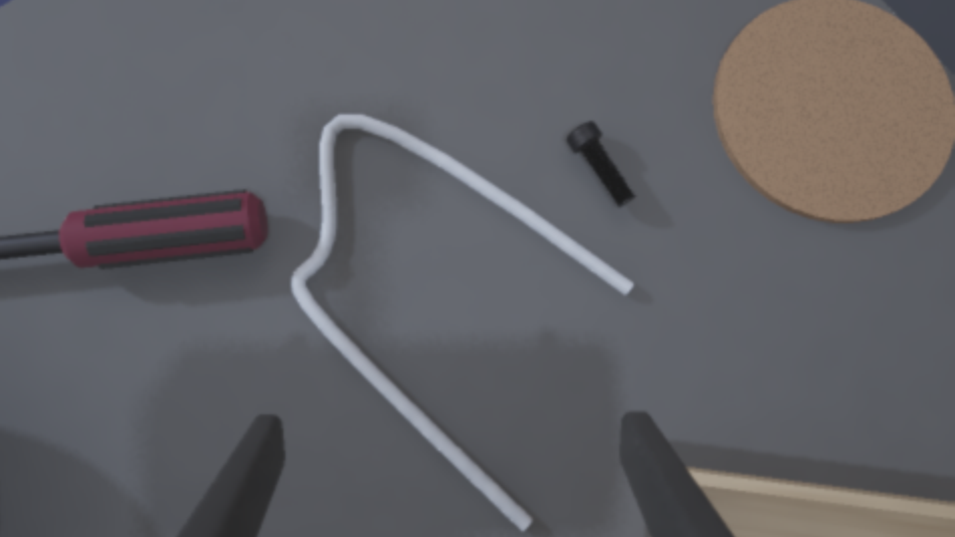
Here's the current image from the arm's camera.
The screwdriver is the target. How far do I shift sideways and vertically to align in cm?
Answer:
10.8 cm to the left and 2.5 cm up, then it's aligned.
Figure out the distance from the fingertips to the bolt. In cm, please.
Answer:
approx 13.4 cm
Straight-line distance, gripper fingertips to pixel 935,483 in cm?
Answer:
19.1 cm, roughly.
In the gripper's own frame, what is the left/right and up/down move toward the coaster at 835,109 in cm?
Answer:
Jog 14.4 cm to the right and 6.2 cm up.
